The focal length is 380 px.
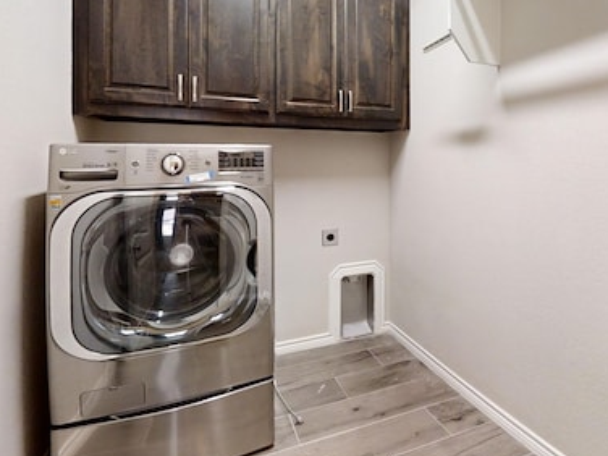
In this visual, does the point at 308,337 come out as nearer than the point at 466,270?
No

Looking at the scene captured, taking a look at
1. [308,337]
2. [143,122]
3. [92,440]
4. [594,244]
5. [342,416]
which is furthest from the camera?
[308,337]

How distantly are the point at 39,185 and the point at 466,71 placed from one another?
178 centimetres

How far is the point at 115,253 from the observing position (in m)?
1.51

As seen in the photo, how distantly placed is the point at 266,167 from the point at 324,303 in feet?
4.12

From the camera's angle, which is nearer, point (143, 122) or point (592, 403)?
point (592, 403)

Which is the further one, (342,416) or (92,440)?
(342,416)

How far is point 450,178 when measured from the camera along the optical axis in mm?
1867

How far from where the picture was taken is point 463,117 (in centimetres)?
174

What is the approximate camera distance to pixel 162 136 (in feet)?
7.51

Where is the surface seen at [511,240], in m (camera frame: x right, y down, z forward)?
(0.87, 0.05, 1.45)

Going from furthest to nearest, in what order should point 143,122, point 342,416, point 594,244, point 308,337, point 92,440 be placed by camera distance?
point 308,337
point 143,122
point 342,416
point 92,440
point 594,244

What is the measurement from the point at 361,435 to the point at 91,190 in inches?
54.3

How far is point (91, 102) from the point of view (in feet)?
6.13

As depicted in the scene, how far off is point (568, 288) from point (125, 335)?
1.56m

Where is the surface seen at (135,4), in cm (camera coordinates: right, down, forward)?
(-69, -97, 185)

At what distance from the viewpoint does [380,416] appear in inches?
67.8

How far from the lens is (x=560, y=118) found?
1.18 metres

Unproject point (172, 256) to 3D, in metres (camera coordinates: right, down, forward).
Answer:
(-0.46, 0.10, 1.56)

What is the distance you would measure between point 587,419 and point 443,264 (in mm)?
972

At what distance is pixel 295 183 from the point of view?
2.44m

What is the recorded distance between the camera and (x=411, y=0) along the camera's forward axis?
2.15 meters

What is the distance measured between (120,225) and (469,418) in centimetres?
163
